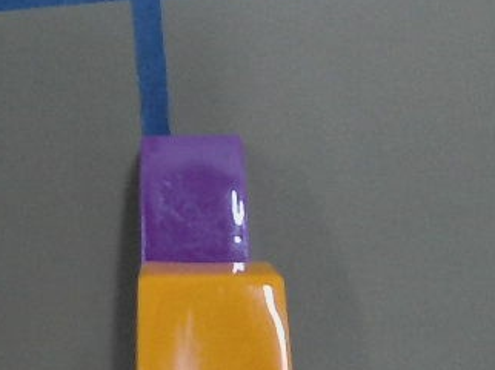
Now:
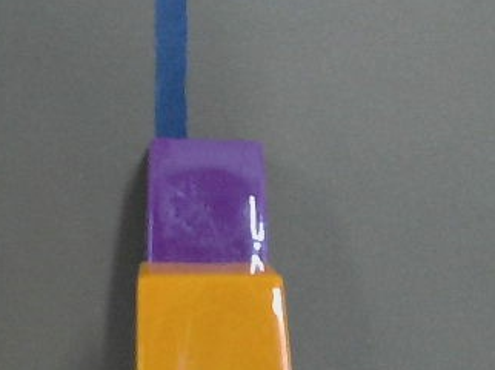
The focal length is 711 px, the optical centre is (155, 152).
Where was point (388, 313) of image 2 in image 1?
[373, 310]
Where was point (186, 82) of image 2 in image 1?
[170, 113]
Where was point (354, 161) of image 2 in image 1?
[330, 173]
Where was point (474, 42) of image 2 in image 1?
[433, 52]
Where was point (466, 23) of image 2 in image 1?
[424, 36]
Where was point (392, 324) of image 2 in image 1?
[378, 320]
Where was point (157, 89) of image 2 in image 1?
[144, 122]
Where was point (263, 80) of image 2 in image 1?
[240, 105]
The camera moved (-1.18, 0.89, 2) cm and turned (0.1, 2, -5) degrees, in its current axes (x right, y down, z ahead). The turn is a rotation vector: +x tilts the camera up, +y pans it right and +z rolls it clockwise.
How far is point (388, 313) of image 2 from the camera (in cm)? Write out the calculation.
In image 1: (373, 310)
Lens distortion: small
With the camera's turn undone = (373, 310) rotated by (-0.1, -2, 5) degrees = (332, 327)
Parallax in x = 332 - 388 = -56 px
Pixels from centre = 332 - 155 = 177 px
Depth = (focal length * move right - pixels from centre * move ahead) / parallax = (711 * (-1.18) - 177 * 2) / (-56) = (-838.98 - 354) / (-56) = -1192.98 / (-56) = 21.3 cm
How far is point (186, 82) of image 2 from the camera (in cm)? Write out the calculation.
In image 1: (170, 113)
Lens distortion: small
With the camera's turn undone = (170, 113) rotated by (-0.1, -2, 5) degrees = (148, 115)
Parallax in x = 148 - 186 = -38 px
Pixels from centre = 148 - 155 = -7 px
Depth = (focal length * move right - pixels from centre * move ahead) / parallax = (711 * (-1.18) - (-7) * 2) / (-38) = (-838.98 - (-14)) / (-38) = -824.98 / (-38) = 21.7 cm
